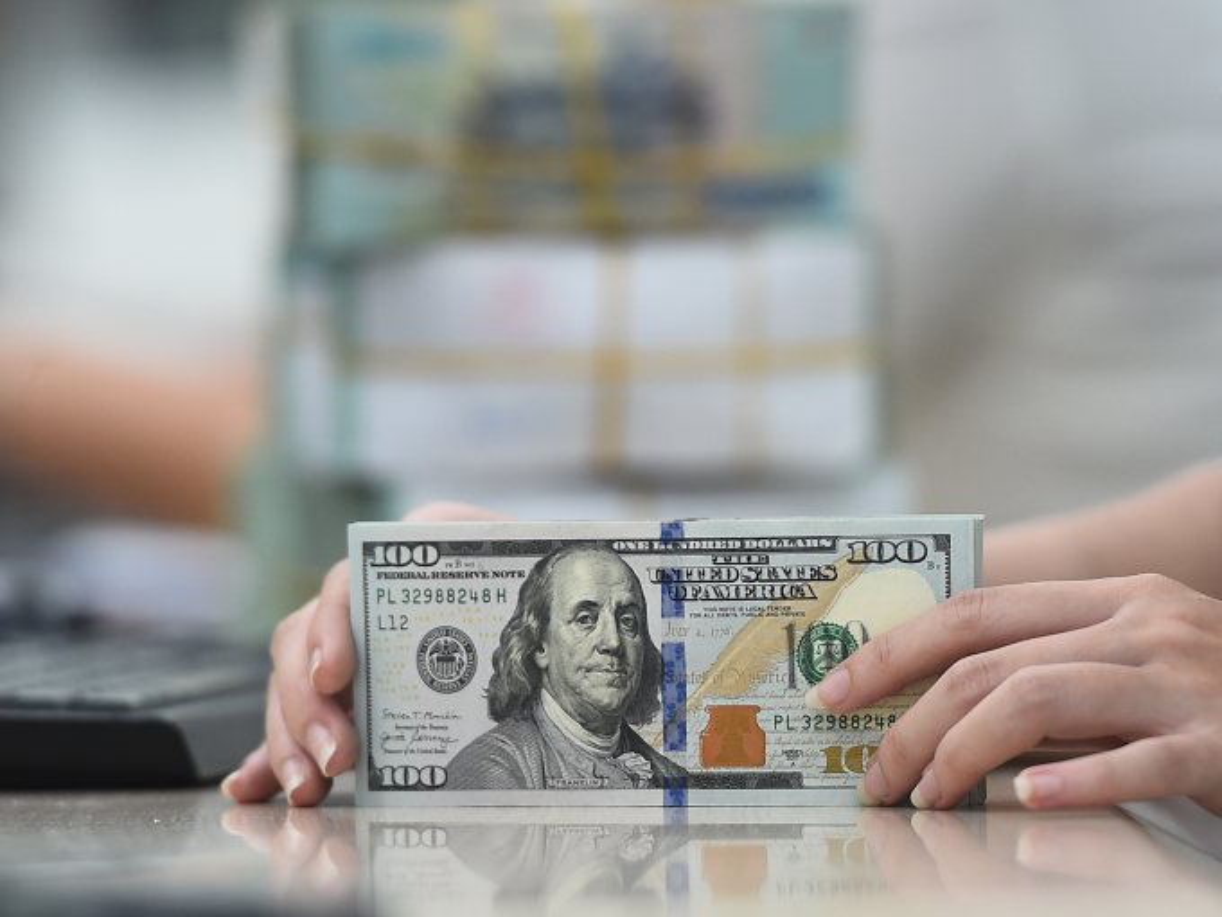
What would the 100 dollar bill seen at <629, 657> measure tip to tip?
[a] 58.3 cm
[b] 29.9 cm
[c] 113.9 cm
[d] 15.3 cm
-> [d]
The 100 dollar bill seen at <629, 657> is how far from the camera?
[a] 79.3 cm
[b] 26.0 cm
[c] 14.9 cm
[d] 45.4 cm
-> [d]
